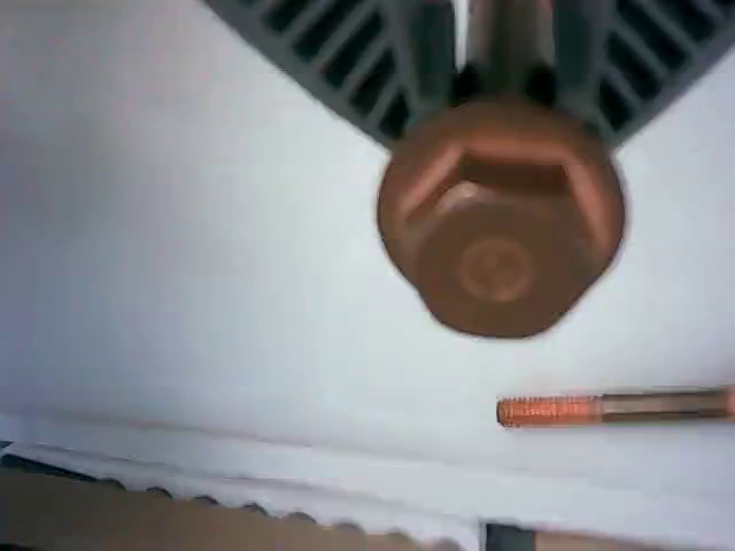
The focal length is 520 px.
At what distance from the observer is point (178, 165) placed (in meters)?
0.23

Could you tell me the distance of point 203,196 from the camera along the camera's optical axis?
232 millimetres

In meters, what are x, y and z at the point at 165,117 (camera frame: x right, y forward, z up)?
(-0.084, 0.234, 0.067)

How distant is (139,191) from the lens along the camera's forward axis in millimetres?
237

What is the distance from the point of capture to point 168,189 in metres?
0.23

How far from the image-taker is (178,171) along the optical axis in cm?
23.4

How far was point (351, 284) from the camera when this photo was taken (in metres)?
0.22

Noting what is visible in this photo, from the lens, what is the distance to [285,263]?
227mm

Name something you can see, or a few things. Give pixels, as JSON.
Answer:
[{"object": "copper bolt", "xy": [501, 219]}]

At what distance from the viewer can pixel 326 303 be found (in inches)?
8.83
